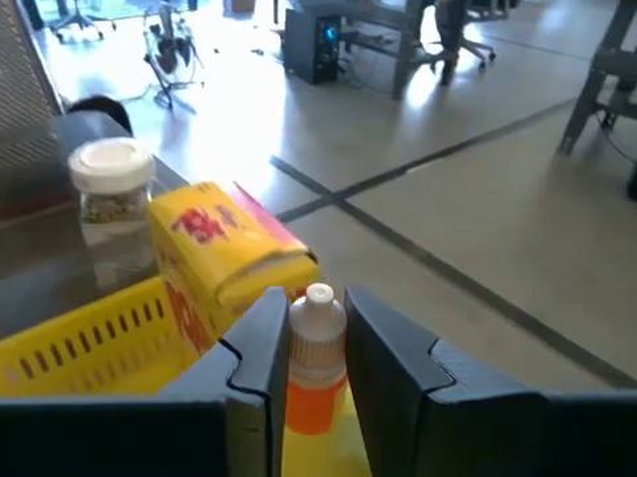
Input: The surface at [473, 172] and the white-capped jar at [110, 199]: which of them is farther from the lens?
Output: surface at [473, 172]
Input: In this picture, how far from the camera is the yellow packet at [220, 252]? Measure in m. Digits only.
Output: 0.15
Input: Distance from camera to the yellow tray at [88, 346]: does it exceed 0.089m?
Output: Yes.
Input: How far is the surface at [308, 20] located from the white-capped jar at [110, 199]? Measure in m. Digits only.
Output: 3.33
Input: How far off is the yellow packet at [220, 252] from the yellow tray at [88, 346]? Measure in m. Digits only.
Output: 0.13
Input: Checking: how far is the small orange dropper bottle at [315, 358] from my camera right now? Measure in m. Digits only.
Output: 0.10
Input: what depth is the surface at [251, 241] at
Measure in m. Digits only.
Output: 0.15
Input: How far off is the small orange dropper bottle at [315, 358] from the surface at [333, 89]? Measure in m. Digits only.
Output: 3.43
